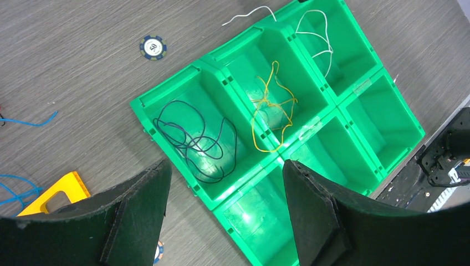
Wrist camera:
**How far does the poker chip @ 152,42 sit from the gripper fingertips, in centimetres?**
30.1 cm

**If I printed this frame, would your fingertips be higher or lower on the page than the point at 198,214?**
higher

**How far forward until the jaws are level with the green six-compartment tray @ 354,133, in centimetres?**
15.4 cm

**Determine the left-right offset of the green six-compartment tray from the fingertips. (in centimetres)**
18.8 cm to the right

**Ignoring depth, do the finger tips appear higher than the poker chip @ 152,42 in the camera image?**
no

